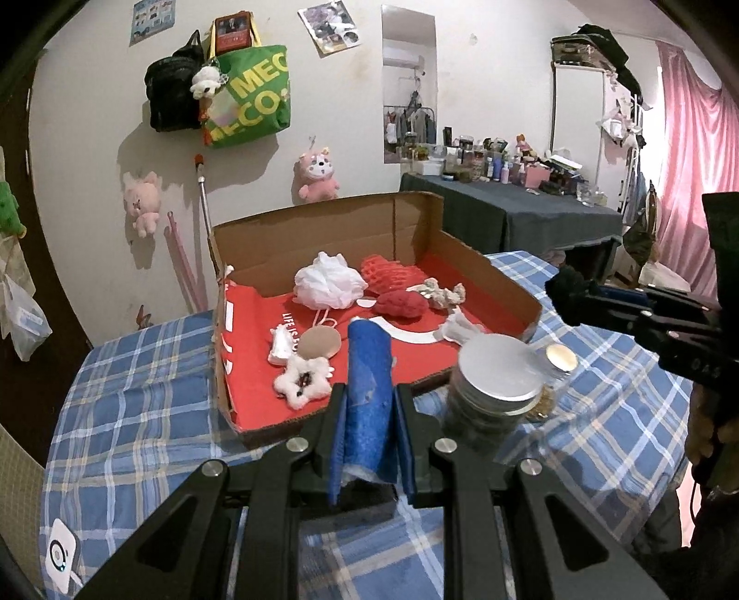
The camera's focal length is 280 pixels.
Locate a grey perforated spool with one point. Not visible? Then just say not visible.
not visible

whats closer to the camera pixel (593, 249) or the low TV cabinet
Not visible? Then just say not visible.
not visible

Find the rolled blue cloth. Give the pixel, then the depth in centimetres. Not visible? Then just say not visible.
(370, 369), 11.5 centimetres

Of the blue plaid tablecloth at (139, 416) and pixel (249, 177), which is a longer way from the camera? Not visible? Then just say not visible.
That's pixel (249, 177).

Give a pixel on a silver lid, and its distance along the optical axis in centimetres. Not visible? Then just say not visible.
(501, 363), 15.4 centimetres

